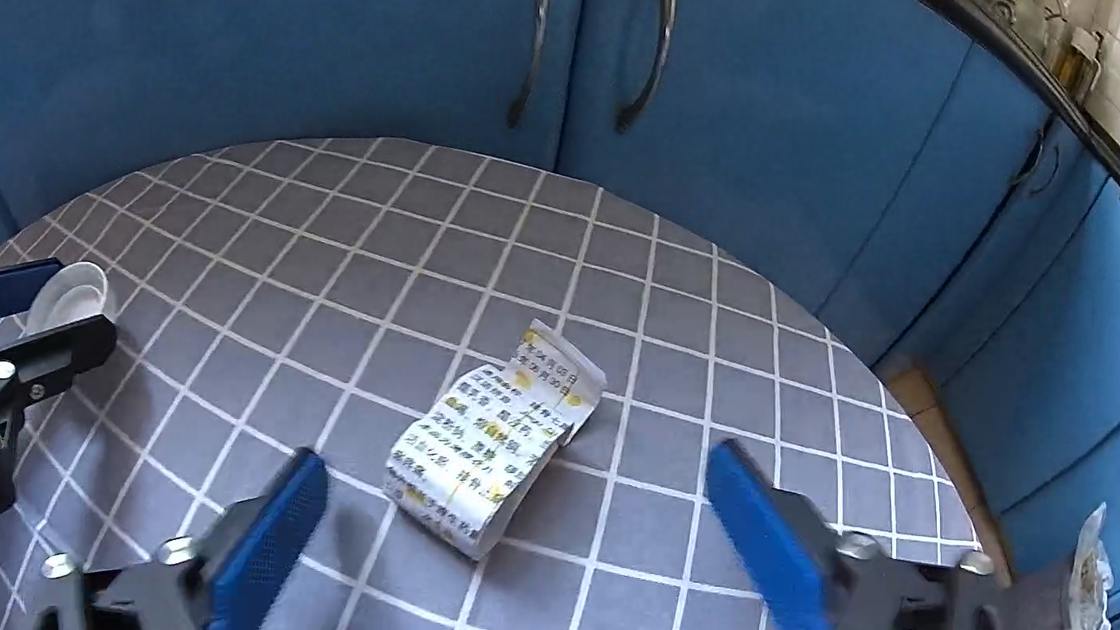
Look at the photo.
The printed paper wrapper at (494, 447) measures 31 mm across.
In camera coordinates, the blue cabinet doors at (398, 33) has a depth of 200 mm.
